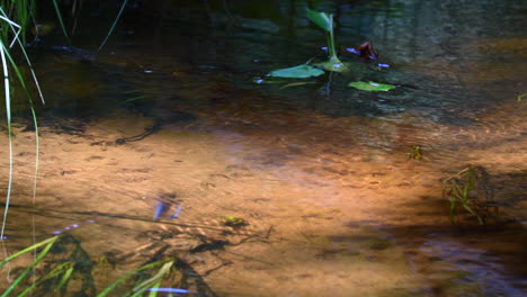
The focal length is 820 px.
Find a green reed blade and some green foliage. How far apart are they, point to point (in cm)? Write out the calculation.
Green reed blade: at (155, 277), depth ≈ 168.5 cm
Green foliage: at (330, 39), depth ≈ 289.6 cm
Difference in the image plane ≈ 79.2 cm
Depth difference = 289.6 − 168.5 = 121.1 cm
Straight-line distance = √(difference in the image plane² + depth difference²) = √(79.2² + 121.1²) = 144.7 cm
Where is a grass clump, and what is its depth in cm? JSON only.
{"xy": [470, 194], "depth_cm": 195.2}
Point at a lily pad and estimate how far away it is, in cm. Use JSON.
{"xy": [296, 72], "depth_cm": 263.9}
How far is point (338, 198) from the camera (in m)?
1.956
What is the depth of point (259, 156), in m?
2.119
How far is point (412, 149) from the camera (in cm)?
216.5
